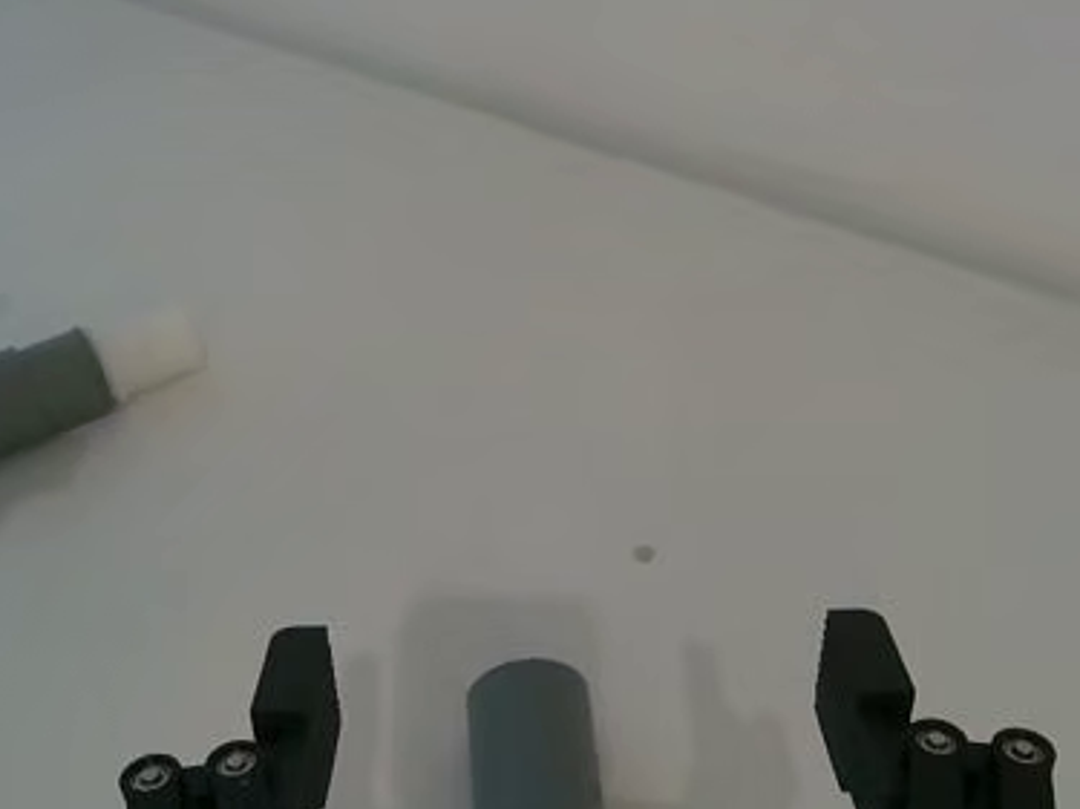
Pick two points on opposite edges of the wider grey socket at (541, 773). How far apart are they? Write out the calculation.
True size ≈ 2.5 cm
Edge pixels: (470, 778), (599, 770)
Size in the image = √((599 − 470)² + (778 − 770)²) = 129 px
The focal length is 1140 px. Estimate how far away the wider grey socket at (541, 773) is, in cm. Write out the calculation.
Distance from the camera = focal length × true size ÷ size in the image = 1140 × 2.5 ÷ 129 = 22.1 cm
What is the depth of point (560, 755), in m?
0.21
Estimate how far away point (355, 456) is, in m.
0.30
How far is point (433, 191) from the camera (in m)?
0.38
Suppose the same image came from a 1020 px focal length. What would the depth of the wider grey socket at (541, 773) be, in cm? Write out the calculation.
Distance from the camera = focal length × true size ÷ size in the image = 1020 × 2.5 ÷ 129 = 19.8 cm
